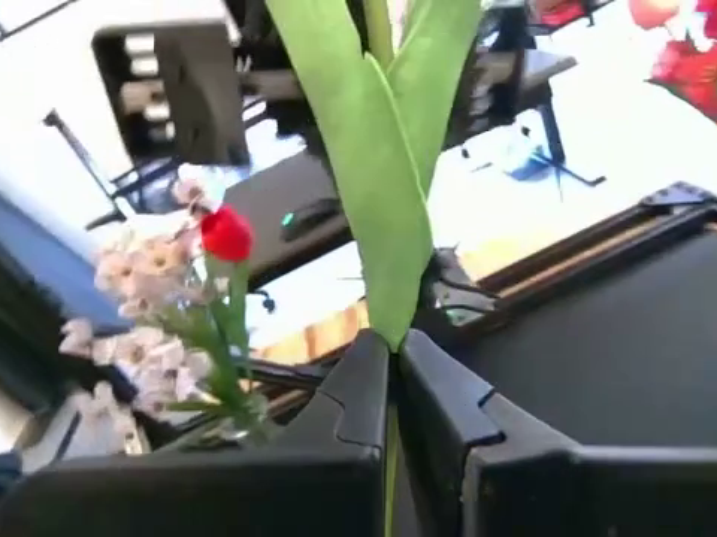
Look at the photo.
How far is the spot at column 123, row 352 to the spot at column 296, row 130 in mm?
187 millimeters.

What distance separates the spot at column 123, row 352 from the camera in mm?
302 millimeters.

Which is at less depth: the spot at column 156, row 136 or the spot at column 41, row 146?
The spot at column 156, row 136.

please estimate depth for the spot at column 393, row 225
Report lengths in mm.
103 millimeters.

